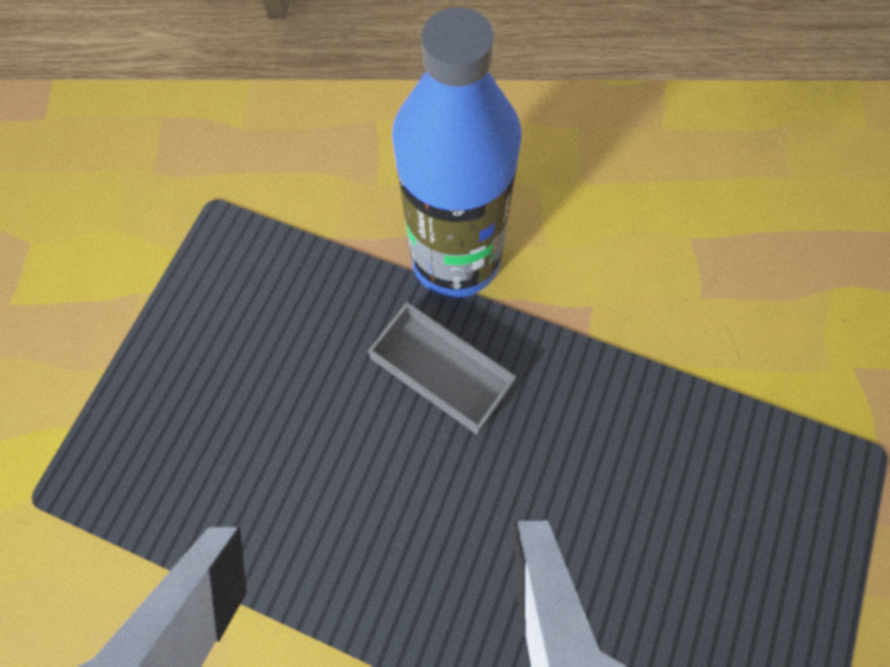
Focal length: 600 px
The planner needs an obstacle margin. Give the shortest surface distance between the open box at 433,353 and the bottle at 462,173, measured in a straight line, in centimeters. 2.3
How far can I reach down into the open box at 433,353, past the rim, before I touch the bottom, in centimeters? 1.9
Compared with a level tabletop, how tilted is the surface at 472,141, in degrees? 64
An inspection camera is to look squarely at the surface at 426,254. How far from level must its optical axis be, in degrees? 0
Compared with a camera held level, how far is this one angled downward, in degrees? 72
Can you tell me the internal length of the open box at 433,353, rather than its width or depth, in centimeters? 8.7
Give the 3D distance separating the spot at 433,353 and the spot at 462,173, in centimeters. 16.1
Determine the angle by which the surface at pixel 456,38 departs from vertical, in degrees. 90
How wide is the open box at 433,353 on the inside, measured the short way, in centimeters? 3.9
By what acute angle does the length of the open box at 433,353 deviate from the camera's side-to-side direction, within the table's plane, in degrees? 36
